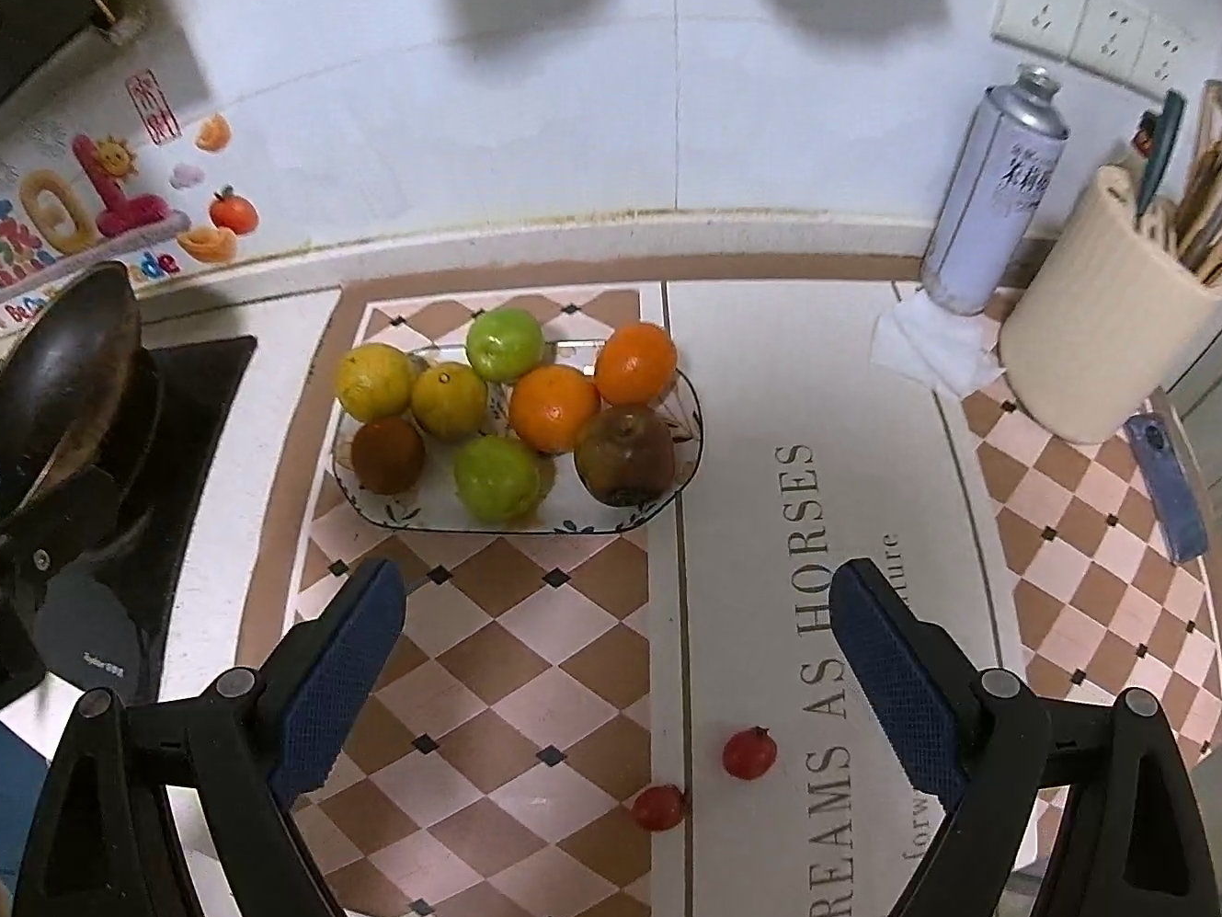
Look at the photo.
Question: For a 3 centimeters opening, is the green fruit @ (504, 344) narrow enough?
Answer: No.

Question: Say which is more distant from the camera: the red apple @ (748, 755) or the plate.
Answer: plate

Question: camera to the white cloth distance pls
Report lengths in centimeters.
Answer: 44.1

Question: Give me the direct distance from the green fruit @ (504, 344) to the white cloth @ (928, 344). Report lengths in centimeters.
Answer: 35.3

